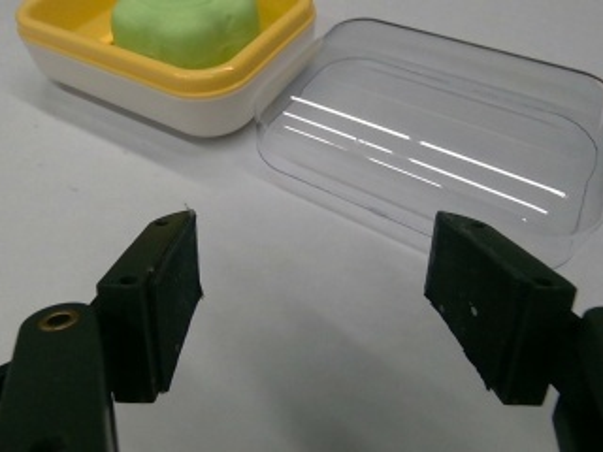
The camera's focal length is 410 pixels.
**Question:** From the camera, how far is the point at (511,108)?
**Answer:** Looking through the camera, the point at (511,108) is about 195 mm away.

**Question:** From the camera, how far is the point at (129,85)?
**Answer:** Looking through the camera, the point at (129,85) is about 166 mm away.

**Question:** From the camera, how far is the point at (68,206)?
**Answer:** Looking through the camera, the point at (68,206) is about 160 mm away.

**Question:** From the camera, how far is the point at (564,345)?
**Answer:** Looking through the camera, the point at (564,345) is about 70 mm away.

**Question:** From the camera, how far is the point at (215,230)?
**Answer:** Looking through the camera, the point at (215,230) is about 153 mm away.

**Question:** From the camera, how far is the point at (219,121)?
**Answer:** Looking through the camera, the point at (219,121) is about 167 mm away.

